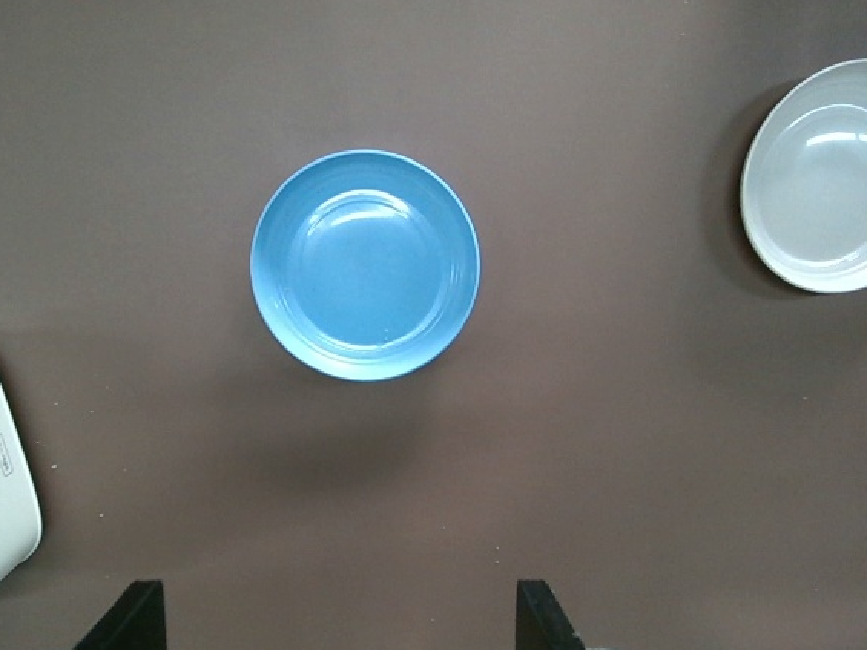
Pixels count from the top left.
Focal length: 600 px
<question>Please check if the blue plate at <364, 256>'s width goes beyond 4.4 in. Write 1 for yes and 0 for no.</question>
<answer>1</answer>
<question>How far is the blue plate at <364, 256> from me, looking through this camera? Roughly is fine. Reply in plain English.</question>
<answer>The z-distance from the camera to the blue plate at <364, 256> is 53 cm.</answer>
